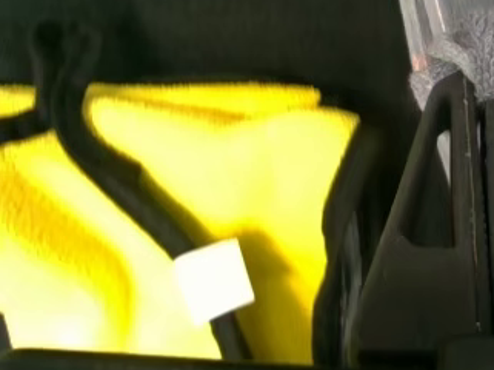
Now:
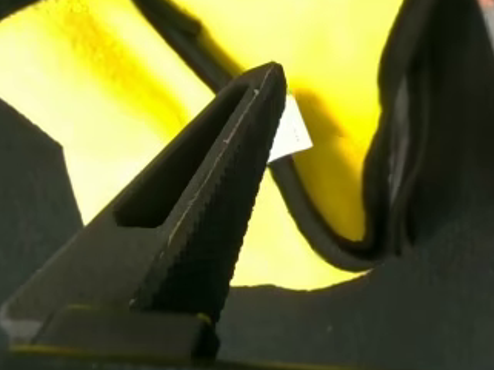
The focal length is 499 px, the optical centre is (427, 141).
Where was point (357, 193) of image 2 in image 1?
[306, 339]
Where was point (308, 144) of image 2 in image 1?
[250, 296]
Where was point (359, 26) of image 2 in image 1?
[302, 173]
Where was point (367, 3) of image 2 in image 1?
[309, 150]
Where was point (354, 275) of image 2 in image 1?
out of view
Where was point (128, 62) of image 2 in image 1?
[59, 216]
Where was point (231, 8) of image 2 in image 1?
[171, 152]
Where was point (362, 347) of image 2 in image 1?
out of view
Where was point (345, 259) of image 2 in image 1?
out of view
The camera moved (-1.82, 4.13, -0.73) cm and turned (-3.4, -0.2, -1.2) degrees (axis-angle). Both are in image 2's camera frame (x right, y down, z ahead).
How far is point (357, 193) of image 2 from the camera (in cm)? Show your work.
In image 1: (306, 339)
Lens distortion: small
Without the rotation = (306, 339) rotated by (3.4, 0.2, 1.2) degrees = (307, 303)
Shift in y = 303 - 193 = 110 px
Pixels from centre = 303 - 141 = 162 px
Depth = (focal length * move down - pixels from centre * move ahead) / shift = (499 * 4.13 - 162 * (-0.73)) / 110 = (2060.87 - (-118.26)) / 110 = 2179.13 / 110 = 19.8 cm
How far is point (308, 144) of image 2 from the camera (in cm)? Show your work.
In image 1: (250, 296)
Lens distortion: small
Without the rotation = (250, 296) rotated by (3.4, 0.2, 1.2) degrees = (252, 260)
Shift in y = 260 - 144 = 116 px
Pixels from centre = 260 - 141 = 119 px
Depth = (focal length * move down - pixels from centre * move ahead) / shift = (499 * 4.13 - 119 * (-0.73)) / 116 = (2060.87 - (-86.87)) / 116 = 2147.74 / 116 = 18.5 cm
